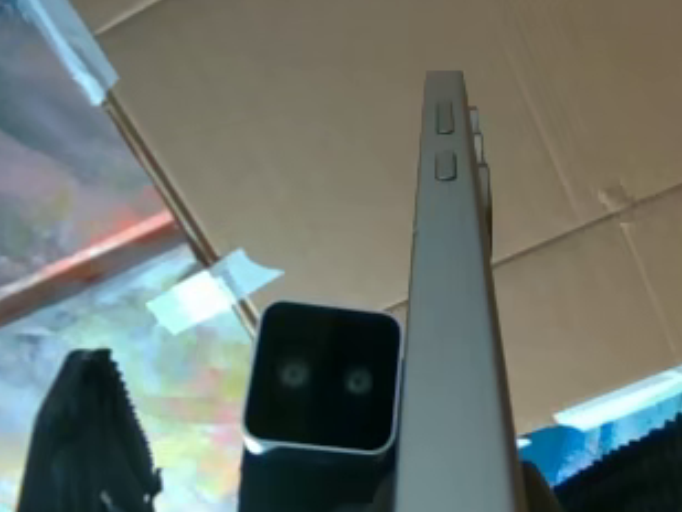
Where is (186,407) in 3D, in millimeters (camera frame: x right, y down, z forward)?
(-178, 178, 873)

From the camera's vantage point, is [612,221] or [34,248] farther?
[34,248]

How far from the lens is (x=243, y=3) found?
0.69 m

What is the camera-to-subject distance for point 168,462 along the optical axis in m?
0.91

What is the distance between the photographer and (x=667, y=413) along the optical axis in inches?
31.10

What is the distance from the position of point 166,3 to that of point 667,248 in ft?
1.82

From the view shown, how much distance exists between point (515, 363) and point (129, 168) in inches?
18.20

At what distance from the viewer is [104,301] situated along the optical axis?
0.83m

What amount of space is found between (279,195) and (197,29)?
176 mm

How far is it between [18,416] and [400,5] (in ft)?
2.16

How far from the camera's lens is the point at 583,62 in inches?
25.98

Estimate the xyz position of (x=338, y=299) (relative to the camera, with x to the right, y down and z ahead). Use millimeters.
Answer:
(0, 47, 788)

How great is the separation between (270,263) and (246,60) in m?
0.21

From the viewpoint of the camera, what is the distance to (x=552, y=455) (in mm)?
830

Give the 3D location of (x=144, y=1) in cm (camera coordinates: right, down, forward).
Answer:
(-18.0, -23.8, 69.8)

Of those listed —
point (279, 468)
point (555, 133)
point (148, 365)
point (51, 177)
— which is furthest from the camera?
point (148, 365)

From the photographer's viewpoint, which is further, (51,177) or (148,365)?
(148,365)

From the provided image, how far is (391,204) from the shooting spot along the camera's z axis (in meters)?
0.74

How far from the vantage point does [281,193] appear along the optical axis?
29.59 inches

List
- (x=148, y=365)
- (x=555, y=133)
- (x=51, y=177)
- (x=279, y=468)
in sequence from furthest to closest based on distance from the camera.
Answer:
(x=148, y=365) > (x=51, y=177) > (x=555, y=133) > (x=279, y=468)

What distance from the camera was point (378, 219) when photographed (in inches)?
29.42

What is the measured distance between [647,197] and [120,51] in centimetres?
54.1
